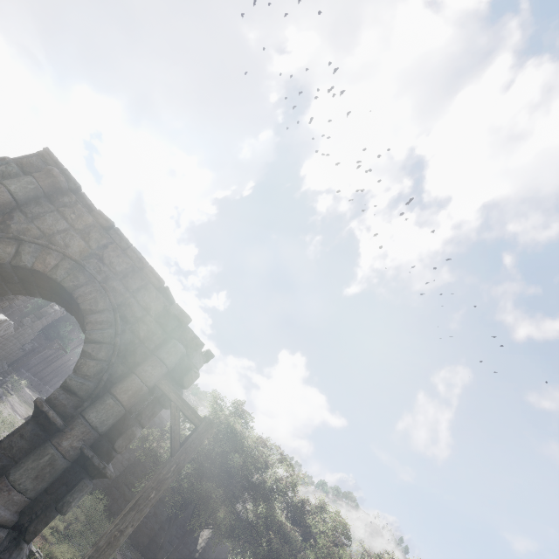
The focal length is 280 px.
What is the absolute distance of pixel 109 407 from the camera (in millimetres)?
6324

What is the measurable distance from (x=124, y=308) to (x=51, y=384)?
75561 mm

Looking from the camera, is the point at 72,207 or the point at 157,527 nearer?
the point at 72,207

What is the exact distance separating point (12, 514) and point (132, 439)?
210cm

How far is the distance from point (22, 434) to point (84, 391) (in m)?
1.20

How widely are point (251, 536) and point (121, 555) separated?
662 cm

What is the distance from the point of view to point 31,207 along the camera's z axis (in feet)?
23.4

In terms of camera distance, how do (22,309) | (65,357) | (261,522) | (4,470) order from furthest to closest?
(65,357)
(22,309)
(261,522)
(4,470)

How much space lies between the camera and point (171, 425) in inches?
216

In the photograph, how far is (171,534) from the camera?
65.8ft

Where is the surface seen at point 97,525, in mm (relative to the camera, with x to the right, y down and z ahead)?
(-8852, 11951, 13586)

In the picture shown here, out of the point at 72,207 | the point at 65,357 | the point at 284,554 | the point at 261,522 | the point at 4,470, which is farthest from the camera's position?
the point at 65,357

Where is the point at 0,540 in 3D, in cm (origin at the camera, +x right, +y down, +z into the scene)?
(-476, 445, 477)

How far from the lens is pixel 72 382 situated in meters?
6.36

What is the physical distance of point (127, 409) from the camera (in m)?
6.61

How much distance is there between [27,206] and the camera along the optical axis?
23.2 feet

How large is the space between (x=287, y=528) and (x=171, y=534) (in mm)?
9844

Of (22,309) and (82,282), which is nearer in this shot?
(82,282)

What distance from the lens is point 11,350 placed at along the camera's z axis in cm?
2881

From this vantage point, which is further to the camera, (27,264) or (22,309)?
(22,309)

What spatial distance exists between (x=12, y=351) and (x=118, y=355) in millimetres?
33143

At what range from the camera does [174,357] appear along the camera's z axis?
7.48 meters

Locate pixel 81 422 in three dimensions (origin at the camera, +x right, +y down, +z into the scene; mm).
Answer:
(-4261, 3076, 6020)
